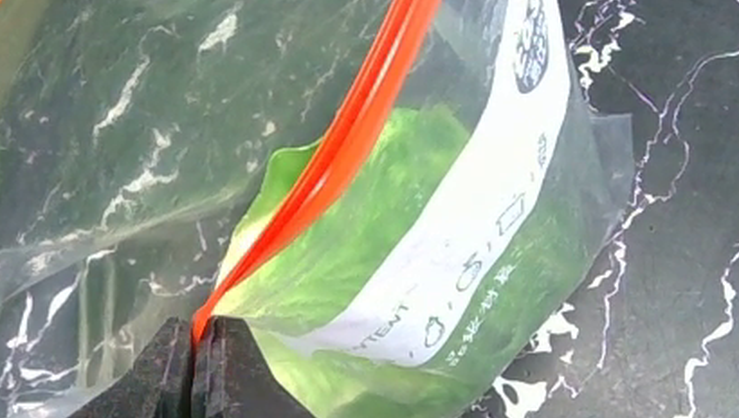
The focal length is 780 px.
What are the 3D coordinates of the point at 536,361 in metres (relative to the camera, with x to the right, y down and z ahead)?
(0.070, 0.066, 0.353)

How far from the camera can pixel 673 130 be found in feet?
1.222

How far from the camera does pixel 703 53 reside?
38.0 cm

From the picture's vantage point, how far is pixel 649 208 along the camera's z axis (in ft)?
1.195

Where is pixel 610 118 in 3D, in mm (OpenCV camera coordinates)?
(106, -41, 377)

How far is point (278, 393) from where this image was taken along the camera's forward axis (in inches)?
4.04

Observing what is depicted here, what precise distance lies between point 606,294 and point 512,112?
0.213 m

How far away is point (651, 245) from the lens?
35.9 centimetres

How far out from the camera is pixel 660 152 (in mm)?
370

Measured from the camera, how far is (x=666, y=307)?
35.1 centimetres

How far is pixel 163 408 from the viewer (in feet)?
0.316

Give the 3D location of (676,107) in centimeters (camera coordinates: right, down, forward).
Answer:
(13.4, -4.5, 37.5)

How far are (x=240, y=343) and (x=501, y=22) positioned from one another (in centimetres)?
7.6

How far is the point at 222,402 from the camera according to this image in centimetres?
9.3
